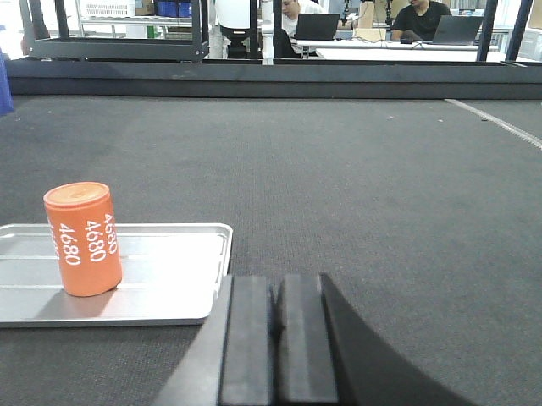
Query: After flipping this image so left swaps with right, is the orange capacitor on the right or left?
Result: right
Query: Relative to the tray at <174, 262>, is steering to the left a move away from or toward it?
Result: toward
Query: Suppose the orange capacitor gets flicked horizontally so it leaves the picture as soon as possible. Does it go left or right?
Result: left
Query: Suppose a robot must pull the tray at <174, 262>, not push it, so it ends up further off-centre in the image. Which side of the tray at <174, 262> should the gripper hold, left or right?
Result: left
